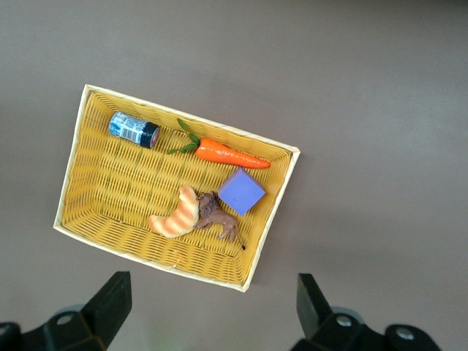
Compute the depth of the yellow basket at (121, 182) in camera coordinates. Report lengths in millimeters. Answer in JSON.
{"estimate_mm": 568}
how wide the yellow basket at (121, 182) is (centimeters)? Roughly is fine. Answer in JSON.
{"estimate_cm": 37}
